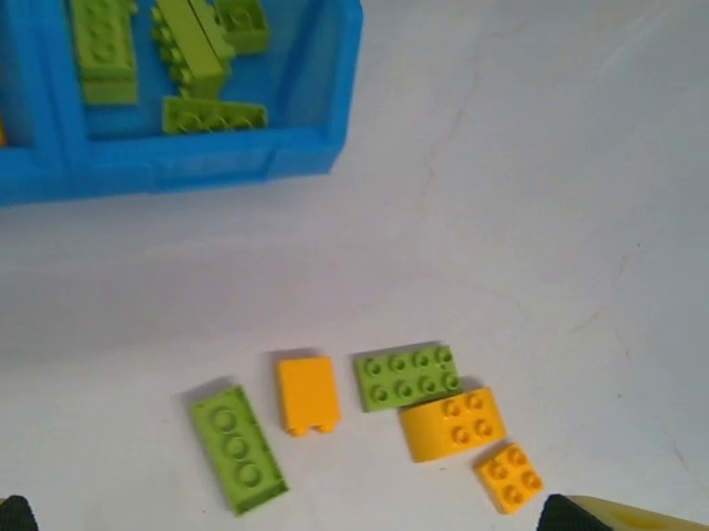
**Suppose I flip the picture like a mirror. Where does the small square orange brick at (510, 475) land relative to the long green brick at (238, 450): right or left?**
left

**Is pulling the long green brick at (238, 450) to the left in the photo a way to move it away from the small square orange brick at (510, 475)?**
yes

